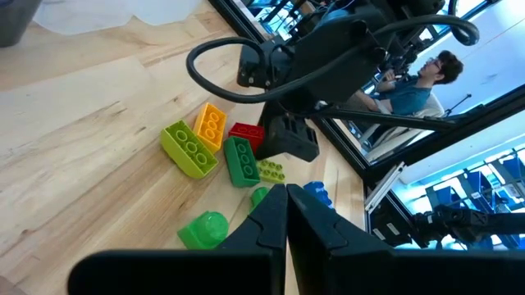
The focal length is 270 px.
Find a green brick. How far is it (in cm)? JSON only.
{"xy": [183, 146], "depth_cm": 28.3}
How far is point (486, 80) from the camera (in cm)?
383.5
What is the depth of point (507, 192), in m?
3.652
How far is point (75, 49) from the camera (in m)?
0.270
